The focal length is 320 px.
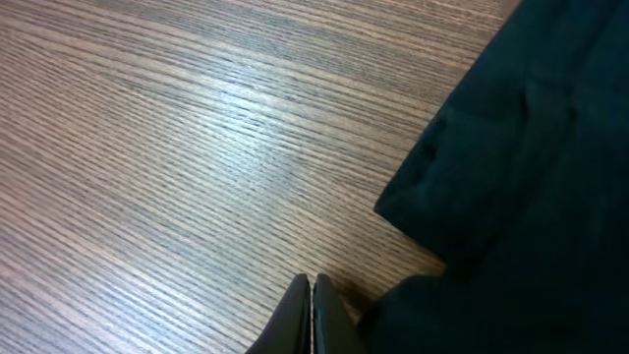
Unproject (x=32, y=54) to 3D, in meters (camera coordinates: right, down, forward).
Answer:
(-0.120, -0.052, 0.134)

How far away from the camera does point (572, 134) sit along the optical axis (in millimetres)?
99

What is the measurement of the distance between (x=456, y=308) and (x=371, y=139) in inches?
2.43

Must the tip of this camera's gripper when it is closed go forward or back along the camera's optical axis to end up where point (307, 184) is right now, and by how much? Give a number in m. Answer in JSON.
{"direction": "forward", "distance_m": 0.018}

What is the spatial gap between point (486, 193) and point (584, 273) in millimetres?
37

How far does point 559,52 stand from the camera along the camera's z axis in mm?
100

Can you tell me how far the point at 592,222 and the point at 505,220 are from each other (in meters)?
0.025

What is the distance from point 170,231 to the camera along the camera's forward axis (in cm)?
12.0

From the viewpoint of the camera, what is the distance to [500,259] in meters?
0.100

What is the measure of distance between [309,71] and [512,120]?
0.070 meters

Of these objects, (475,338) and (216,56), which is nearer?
(475,338)

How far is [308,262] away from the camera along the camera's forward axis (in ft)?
0.367

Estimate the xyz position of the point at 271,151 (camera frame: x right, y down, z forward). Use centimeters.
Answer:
(-1.6, -0.9, 11.6)

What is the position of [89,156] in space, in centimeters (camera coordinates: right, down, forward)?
(-9.1, -0.8, 12.7)

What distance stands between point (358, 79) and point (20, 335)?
0.547ft

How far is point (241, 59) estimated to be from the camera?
12.0 cm

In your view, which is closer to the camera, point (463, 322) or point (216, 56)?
point (463, 322)

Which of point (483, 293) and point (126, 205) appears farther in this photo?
point (126, 205)

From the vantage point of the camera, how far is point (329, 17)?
116mm

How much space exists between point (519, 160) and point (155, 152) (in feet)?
0.422

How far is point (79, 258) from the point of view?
125mm

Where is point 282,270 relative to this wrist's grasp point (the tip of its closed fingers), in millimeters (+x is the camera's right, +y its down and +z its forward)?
(-11, -1, 18)

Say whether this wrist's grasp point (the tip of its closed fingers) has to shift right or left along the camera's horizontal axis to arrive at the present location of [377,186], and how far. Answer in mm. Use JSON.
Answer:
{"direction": "right", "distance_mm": 23}

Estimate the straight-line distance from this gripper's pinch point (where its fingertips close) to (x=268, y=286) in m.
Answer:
0.024

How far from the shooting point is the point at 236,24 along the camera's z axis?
0.121 meters
